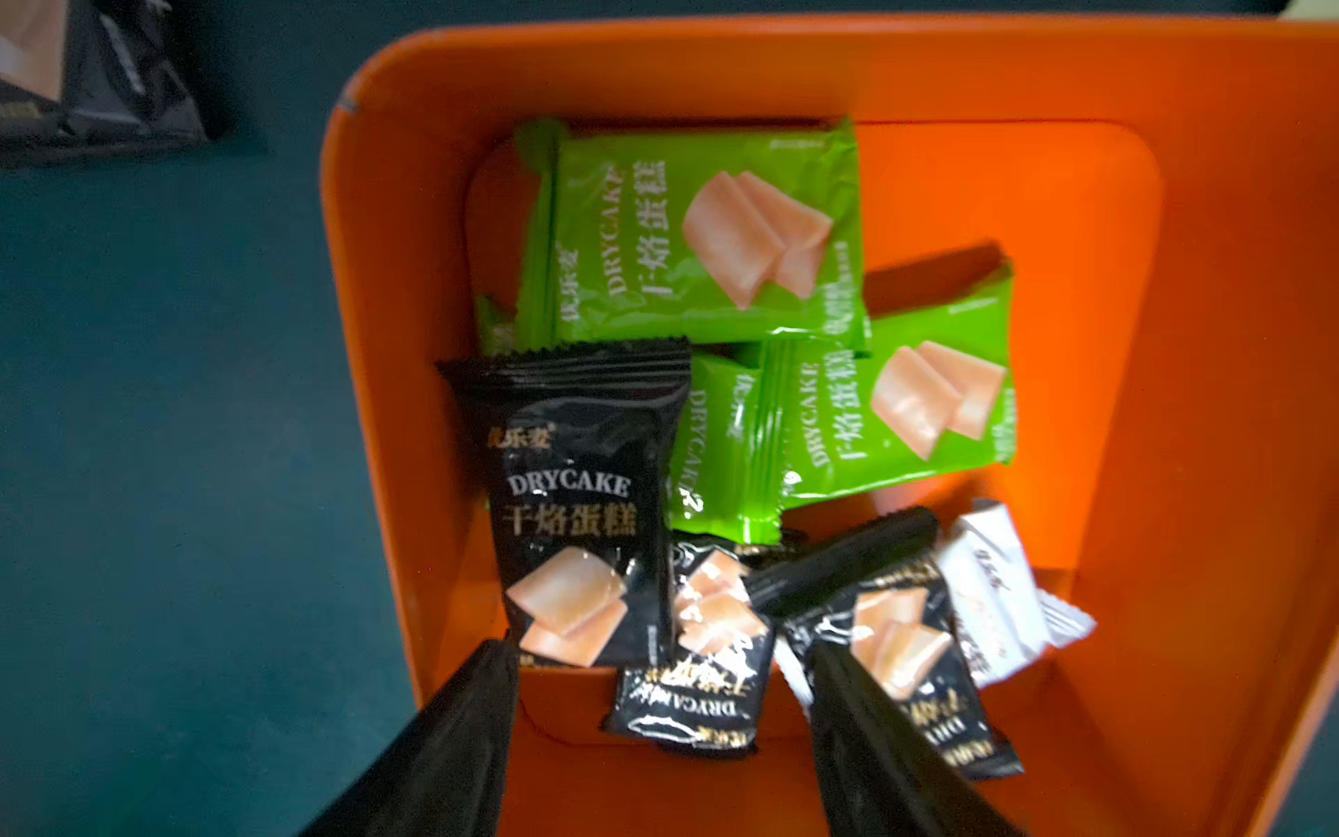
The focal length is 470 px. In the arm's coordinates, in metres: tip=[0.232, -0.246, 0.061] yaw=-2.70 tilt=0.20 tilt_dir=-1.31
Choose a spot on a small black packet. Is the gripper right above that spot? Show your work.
Small black packet: at (689, 695)
Going straight down, the gripper lands at: (661, 618)
Offset right in the image ≈ 0.008 m
Offset up in the image ≈ -0.037 m
Image right, in the arm's axes = (cos(yaw), sin(yaw)) = (cos(-2.70), sin(-2.70)) = (-0.904, -0.427)
Image up, in the arm's axes = (-sin(yaw), cos(yaw)) = (0.427, -0.904)
Move = offset right * image right + offset up * image up = 0.008 * (-0.904, -0.427) + (-0.037) * (0.427, -0.904) = (-0.023, 0.030) m
Goal = tip + move = (0.232, -0.246) + (-0.023, 0.030) = (0.209, -0.216) m
Length of the move = sqrt((-0.023)^2 + 0.030^2) = 0.038 m
Lined up (within 0.02 m)? 0.038 >= 0.02, so no
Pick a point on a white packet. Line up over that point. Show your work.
White packet: at (1000, 593)
Going straight down, the gripper lands at: (661, 618)
Offset right in the image ≈ 0.097 m
Offset up in the image ≈ -0.010 m (measured in the arm's xy plane; from this camera angle, the point appears above the landing spot)
Image right, in the arm's axes = (cos(yaw), sin(yaw)) = (cos(-2.70), sin(-2.70)) = (-0.904, -0.427)
Image up, in the arm's axes = (-sin(yaw), cos(yaw)) = (0.427, -0.904)
Move = offset right * image right + offset up * image up = 0.097 * (-0.904, -0.427) + (-0.010) * (0.427, -0.904) = (-0.092, -0.032) m
Goal = tip + move = (0.232, -0.246) + (-0.092, -0.032) = (0.140, -0.278) m
Length of the move = sqrt((-0.092)^2 + (-0.032)^2) = 0.097 m
Lined up before moving (within 0.02 m)? 0.097 >= 0.02, so no
